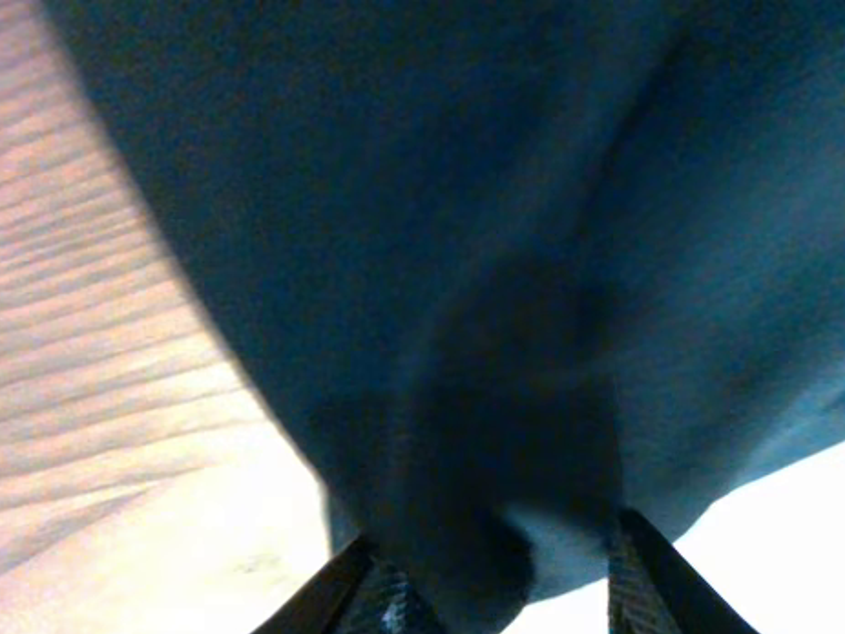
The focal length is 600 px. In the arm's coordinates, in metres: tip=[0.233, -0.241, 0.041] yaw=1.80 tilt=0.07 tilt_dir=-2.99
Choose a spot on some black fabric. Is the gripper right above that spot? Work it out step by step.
Black fabric: pixel (603, 243)
Spot straight below the gripper: (496, 387)
Gap right in the image ≈ 0.023 m
Gap up in the image ≈ 0.036 m
Image right, in the arm's axes = (cos(yaw), sin(yaw)) = (cos(1.80), sin(1.80)) = (-0.227, 0.974)
Image up, in the arm's axes = (-sin(yaw), cos(yaw)) = (-0.974, -0.227)
Move = gap right * image right + gap up * image up = 0.023 * (-0.227, 0.974) + 0.036 * (-0.974, -0.227) = (-0.040, 0.014) m
Target = tip + move = (0.233, -0.241) + (-0.040, 0.014) = (0.193, -0.227) m
Distance to move = sqrt((-0.040)^2 + 0.014^2) = 0.042 m
Lined up (within 0.02 m)? 0.042 >= 0.02, so no
